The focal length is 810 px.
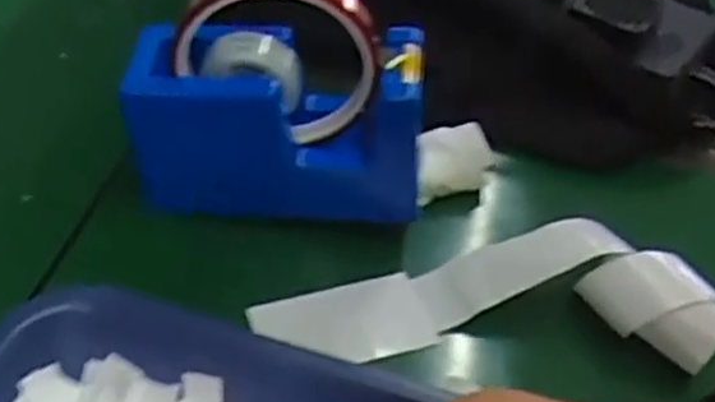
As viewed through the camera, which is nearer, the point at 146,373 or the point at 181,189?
the point at 146,373

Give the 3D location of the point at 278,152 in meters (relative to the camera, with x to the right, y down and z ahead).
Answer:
(-0.034, -0.021, 0.352)

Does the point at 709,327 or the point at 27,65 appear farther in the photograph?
the point at 27,65

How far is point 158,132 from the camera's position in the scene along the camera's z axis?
0.34m

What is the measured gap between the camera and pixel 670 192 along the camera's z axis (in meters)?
0.48

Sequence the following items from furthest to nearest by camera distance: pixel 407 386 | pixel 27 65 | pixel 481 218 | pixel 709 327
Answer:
pixel 27 65, pixel 481 218, pixel 709 327, pixel 407 386

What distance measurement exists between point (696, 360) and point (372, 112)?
0.562 feet

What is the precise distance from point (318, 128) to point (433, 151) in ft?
0.23

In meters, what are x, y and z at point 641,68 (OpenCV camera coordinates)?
(0.149, -0.070, 0.445)

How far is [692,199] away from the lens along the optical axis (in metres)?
0.48

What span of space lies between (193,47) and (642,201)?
0.899 ft

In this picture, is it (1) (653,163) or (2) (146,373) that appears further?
(1) (653,163)

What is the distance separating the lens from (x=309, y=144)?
1.215 feet

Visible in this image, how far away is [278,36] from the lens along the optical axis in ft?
1.17

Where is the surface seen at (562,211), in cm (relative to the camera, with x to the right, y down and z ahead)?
(11.4, 0.6, 46.6)

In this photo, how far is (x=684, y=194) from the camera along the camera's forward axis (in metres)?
0.48

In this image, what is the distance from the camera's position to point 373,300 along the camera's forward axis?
0.37 meters

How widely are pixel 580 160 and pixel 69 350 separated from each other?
28.6 cm

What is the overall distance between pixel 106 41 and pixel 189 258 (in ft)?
0.57

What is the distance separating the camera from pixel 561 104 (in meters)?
0.44

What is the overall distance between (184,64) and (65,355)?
129mm

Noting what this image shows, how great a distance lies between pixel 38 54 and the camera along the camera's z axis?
1.761 ft

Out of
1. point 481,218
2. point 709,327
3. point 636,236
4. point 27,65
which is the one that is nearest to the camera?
point 709,327
